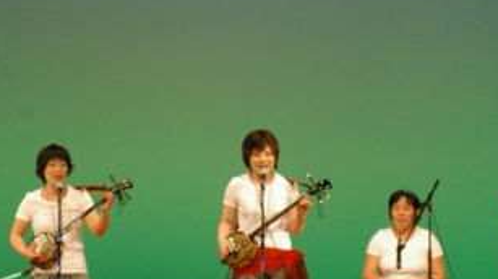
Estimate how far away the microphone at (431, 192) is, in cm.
2055.0
